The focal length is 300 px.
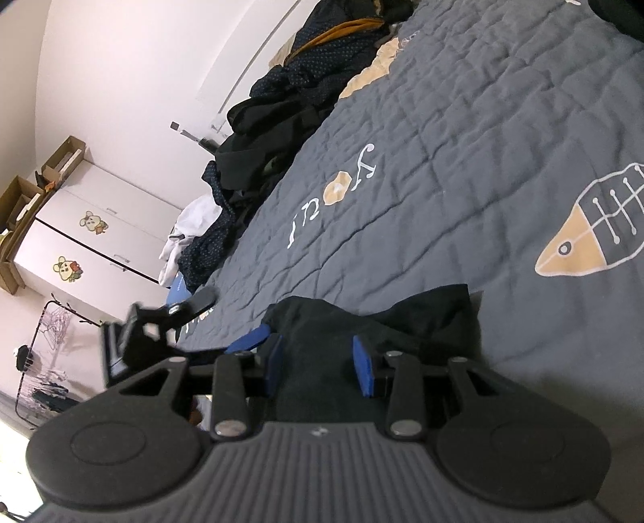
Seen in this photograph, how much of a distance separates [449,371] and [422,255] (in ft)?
0.562

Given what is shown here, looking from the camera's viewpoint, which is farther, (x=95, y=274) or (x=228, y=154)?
(x=95, y=274)

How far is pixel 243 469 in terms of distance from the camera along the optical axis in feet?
0.151

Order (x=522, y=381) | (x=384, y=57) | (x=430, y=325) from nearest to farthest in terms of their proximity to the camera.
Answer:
(x=522, y=381) < (x=430, y=325) < (x=384, y=57)

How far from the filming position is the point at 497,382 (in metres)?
0.072

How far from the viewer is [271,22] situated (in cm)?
112.4

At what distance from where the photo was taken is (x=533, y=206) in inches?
6.25

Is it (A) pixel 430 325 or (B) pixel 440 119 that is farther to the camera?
(B) pixel 440 119

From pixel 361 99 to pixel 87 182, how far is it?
2.554m

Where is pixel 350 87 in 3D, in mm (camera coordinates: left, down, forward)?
(-76, -432, 617)

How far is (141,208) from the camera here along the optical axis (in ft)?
7.306

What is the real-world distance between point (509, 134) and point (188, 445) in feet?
0.906

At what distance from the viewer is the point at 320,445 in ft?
0.178

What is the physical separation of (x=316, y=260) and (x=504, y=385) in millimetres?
325

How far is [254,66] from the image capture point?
53.34 inches

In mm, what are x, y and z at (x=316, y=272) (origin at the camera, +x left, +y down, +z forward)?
(3, 5, 372)

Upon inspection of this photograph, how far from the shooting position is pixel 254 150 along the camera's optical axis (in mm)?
705

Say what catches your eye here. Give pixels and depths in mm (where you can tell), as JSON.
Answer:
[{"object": "quilt", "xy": [463, 141], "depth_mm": 238}, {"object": "garment", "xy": [362, 322]}]
